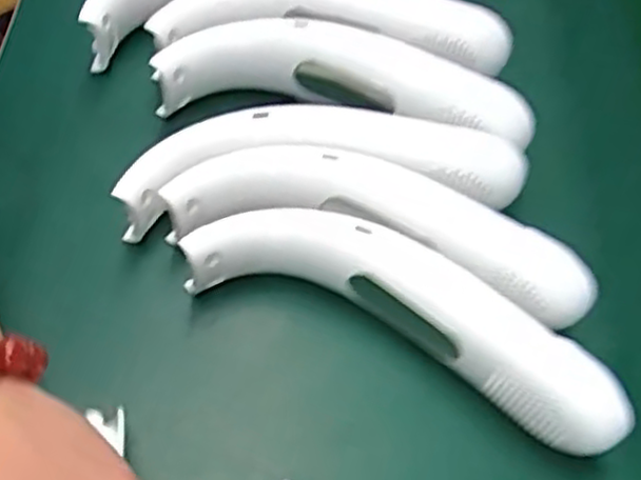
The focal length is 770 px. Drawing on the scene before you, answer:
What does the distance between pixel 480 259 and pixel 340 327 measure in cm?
7.5

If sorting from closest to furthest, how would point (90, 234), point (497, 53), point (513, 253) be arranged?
1. point (513, 253)
2. point (90, 234)
3. point (497, 53)

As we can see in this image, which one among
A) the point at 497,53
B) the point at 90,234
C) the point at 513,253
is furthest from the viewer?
the point at 497,53

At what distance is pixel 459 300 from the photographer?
0.34 meters

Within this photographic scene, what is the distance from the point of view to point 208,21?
43.2 cm

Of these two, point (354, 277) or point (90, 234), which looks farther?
point (90, 234)

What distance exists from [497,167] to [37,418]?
0.25 metres

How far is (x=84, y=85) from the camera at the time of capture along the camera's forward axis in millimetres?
455

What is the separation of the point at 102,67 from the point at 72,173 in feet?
0.28

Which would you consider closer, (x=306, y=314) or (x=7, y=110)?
(x=306, y=314)

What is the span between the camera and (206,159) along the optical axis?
1.230 ft

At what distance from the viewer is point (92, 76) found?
45.6 centimetres

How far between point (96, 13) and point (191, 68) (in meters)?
0.07

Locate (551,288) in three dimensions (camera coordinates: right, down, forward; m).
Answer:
(0.099, 0.021, 0.350)

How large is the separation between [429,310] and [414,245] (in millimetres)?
29

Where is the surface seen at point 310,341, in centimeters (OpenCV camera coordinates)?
(-0.6, 5.0, 37.9)

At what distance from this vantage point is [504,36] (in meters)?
0.43

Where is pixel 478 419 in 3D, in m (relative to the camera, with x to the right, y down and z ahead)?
(0.071, 0.082, 0.361)

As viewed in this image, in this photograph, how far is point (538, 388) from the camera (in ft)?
1.08

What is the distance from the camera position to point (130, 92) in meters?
0.46

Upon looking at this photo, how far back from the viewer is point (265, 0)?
44.5 cm
